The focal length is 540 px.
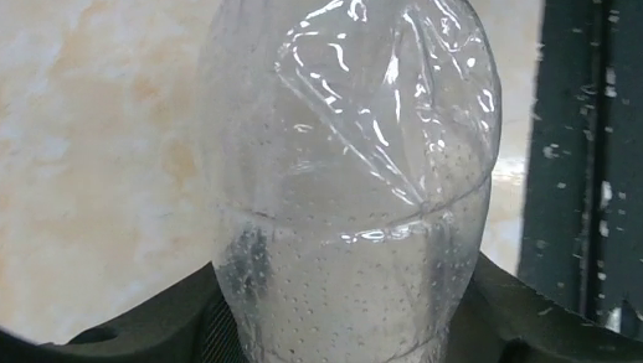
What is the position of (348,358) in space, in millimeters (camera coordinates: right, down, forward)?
(4, 28, 85)

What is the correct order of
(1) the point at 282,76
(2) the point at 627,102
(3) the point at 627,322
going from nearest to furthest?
1. (1) the point at 282,76
2. (3) the point at 627,322
3. (2) the point at 627,102

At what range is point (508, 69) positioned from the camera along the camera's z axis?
28.8 centimetres

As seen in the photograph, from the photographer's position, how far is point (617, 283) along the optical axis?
0.256 meters

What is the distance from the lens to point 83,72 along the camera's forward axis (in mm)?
297

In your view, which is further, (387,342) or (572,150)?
(572,150)

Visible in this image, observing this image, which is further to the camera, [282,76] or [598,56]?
[598,56]

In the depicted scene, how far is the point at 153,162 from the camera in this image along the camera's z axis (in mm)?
282

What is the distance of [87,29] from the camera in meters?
0.304

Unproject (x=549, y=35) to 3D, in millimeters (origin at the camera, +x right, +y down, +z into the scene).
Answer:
(132, -85, 301)

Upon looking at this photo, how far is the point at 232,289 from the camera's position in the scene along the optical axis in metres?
0.096

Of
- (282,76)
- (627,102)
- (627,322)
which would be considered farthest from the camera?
(627,102)

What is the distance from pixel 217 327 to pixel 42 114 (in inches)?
9.81

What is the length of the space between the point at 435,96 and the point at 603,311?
225mm

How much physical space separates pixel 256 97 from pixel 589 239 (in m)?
0.243

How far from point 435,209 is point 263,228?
26mm

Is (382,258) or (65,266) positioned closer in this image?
(382,258)

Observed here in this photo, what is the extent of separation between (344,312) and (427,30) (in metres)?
0.044

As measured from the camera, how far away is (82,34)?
0.995 ft

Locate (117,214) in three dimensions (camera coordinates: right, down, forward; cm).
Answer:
(-10.2, 1.7, 27.6)

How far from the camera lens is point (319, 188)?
0.077 meters

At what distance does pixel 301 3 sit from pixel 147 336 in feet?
0.168

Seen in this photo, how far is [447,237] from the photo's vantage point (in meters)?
0.083
